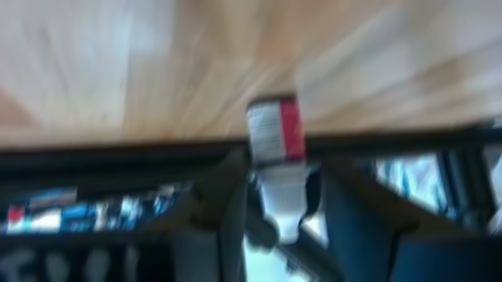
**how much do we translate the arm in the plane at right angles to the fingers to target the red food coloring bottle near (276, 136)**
left by 0.4 cm / up by 1.1 cm

